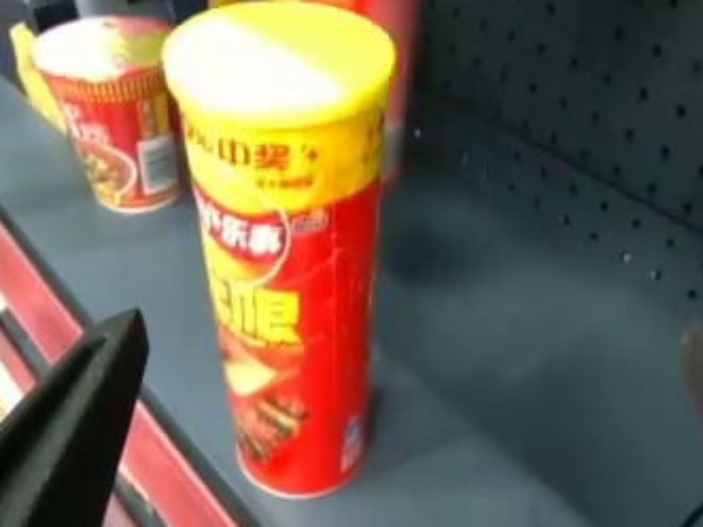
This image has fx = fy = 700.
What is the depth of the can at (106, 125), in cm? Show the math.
True span ≈ 12.8 cm
Edge pixels: (99, 17), (113, 210)
Apparent span = √((113 - 99)² + (210 - 17)²) = 194 px
Distance = focal length × true span / apparent span = 700 × 12.8 / 194 = 46.2 cm
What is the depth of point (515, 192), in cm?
51.4
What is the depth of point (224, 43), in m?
0.21
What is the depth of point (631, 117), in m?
0.42
